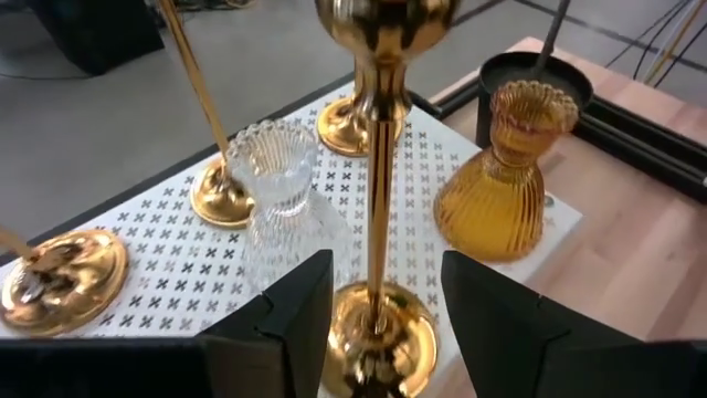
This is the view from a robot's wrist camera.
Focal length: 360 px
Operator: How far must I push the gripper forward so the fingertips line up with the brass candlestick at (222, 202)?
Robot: Around 12.5 centimeters.
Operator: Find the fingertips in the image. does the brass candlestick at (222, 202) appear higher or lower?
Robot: Higher.
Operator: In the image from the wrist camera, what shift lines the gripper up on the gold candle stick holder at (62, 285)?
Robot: Left: 17.2 centimeters and down: 5.4 centimeters.
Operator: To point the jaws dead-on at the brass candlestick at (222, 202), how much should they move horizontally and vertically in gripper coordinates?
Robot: Left: 9.9 centimeters and down: 2.6 centimeters.
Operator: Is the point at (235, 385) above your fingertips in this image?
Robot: No.
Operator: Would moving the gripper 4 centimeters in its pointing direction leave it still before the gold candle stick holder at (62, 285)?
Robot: Yes.
